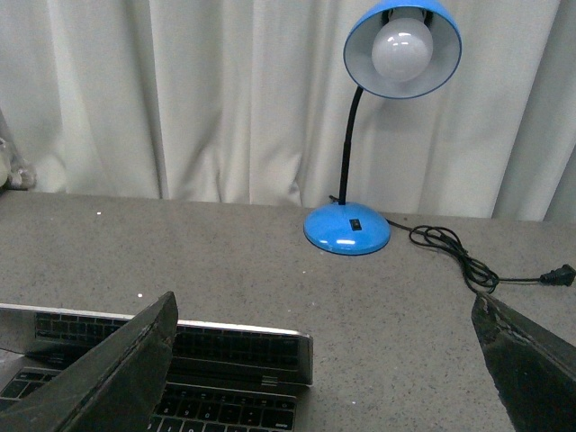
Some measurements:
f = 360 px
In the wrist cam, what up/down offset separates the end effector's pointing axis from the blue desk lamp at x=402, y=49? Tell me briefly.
Offset is 4 centimetres up.
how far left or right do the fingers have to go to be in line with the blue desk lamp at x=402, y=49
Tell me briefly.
Maybe 11 centimetres right.
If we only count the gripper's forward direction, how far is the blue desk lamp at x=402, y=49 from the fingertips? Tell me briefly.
The blue desk lamp at x=402, y=49 is 32 centimetres ahead.
